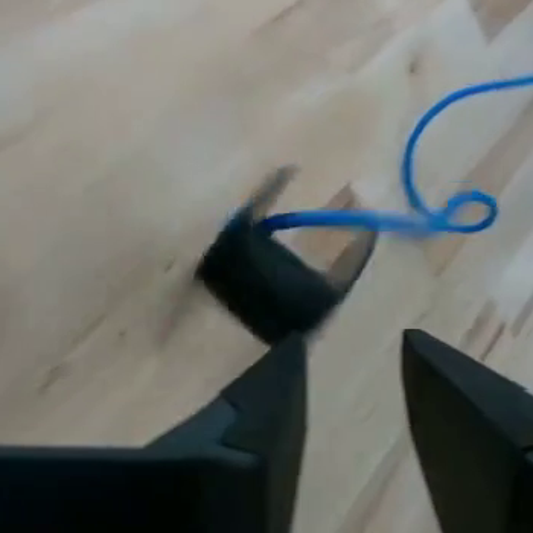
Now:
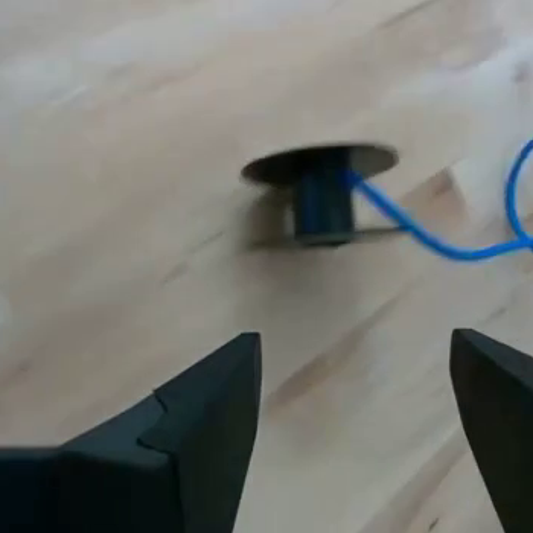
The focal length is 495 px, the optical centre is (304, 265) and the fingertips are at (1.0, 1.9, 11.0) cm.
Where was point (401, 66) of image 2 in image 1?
[289, 72]
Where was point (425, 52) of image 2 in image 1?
[312, 55]
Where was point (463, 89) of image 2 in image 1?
[357, 89]
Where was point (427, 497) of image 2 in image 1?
[377, 505]
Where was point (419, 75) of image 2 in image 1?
[308, 81]
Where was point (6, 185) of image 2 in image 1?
out of view
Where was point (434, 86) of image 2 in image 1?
[325, 92]
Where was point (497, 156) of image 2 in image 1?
[395, 153]
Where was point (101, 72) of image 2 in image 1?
out of view
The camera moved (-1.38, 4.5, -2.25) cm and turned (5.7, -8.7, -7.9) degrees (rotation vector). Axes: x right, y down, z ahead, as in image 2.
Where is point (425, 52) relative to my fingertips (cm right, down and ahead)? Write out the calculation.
Same point in image 1: (312, 55)
Lens distortion: small
Corrected for the turn = (312, 55) rotated by (-5.7, 8.7, 7.9) degrees = (411, 116)
Parallax in y = 116 - 52 = 64 px
Pixels from centre = 116 - 265 = -149 px
Depth = (focal length * move down - pixels from centre * move ahead) / parallax = (495 * 4.5 - (-149) * (-2.25)) / 64 = (2227.5 - 335.25) / 64 = 1892.25 / 64 = 29.6 cm
Right of the camera = (x - centre x) * depth / focal length = (425 - 304) * 29.6 / 495 = 7.2 cm
Down from the camera = (y - centre y) * depth / focal length = (52 - 265) * 29.6 / 495 = -12.7 cm
From the fingertips = (right, down, depth) - fingertips = (7.2, -12.7, 29.6) - (1.0, 1.9, 11.0) = (6.2, -14.6, 18.6) cm
Would closing now pinch that exact spot? no
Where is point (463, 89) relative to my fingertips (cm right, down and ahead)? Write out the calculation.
Same point in image 1: (357, 89)
Lens distortion: small
Corrected for the turn = (357, 89) rotated by (-5.7, 8.7, 7.9) degrees = (453, 152)
Parallax in y = 152 - 89 = 63 px
Pixels from centre = 152 - 265 = -113 px
Depth = (focal length * move down - pixels from centre * move ahead) / parallax = (495 * 4.5 - (-113) * (-2.25)) / 63 = (2227.5 - 254.25) / 63 = 1973.25 / 63 = 31.3 cm
Right of the camera ≈ 10.2 cm
Down from the camera ≈ -11.3 cm
From the fingertips = (right, down, depth) - fingertips = (10.2, -11.3, 31.3) - (1.0, 1.9, 11.0) = (9.2, -13.2, 20.3) cm
Would closing now pinch that exact spot? no
